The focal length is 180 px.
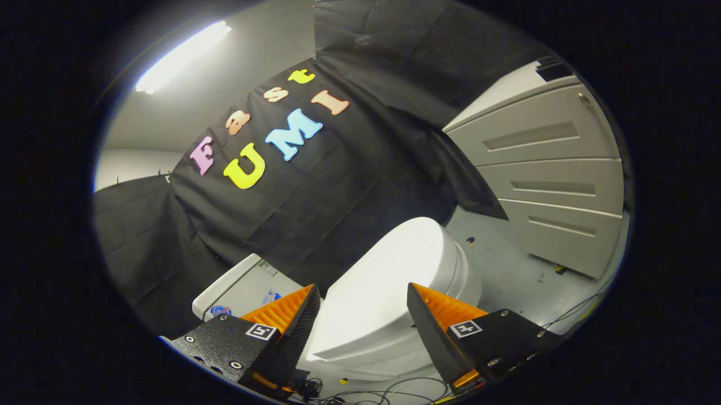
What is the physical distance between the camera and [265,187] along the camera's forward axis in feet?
3.502

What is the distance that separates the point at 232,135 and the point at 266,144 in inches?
16.40

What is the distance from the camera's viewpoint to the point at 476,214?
2.708 ft

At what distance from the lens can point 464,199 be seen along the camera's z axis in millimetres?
1018

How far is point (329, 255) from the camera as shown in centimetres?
107.0

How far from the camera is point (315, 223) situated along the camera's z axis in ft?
3.496

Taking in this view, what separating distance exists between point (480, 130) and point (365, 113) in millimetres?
1002

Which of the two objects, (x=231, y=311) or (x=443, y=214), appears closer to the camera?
(x=231, y=311)

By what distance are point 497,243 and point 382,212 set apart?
663 mm

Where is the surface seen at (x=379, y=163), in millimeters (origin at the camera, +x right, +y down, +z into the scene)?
(80, -316, 1071)

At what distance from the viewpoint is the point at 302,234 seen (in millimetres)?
1063

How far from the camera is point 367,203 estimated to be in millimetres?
1074

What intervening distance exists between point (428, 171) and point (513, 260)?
2.601 feet

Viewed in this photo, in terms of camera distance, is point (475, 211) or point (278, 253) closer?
point (475, 211)

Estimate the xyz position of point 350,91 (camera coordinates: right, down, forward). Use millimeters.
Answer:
(-105, -931, 1017)

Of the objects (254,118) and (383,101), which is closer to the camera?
(383,101)

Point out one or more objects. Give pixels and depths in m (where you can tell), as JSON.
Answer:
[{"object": "toilet lid", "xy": [389, 282]}, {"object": "white cistern", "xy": [241, 287], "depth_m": 0.340}, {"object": "grey floor", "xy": [507, 265], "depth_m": 0.462}, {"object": "pale grey cabinet", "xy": [555, 174]}, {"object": "bright strip light", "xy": [182, 57]}]

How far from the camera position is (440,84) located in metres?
0.615
